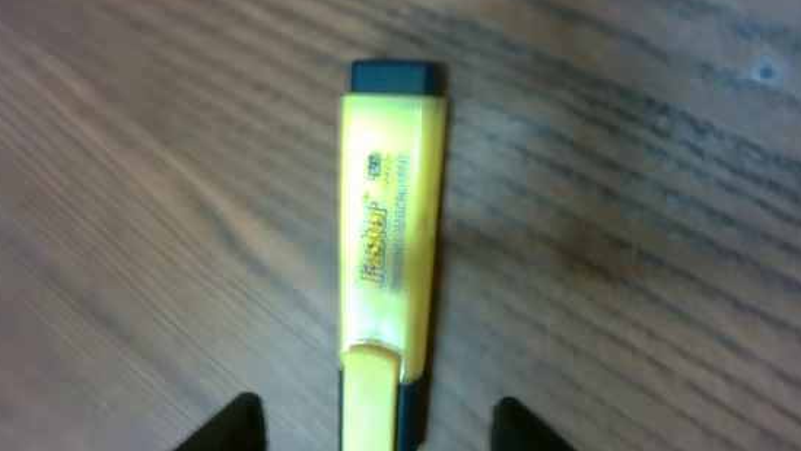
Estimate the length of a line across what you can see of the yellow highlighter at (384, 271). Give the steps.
True size ≈ 2.4 cm
Edge pixels: (340, 270), (432, 273)
Size in the image = √((432 - 340)² + (273 - 270)²) = 92 px
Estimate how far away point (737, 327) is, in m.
0.111
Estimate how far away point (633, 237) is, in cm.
11.3
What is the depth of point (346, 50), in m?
0.125
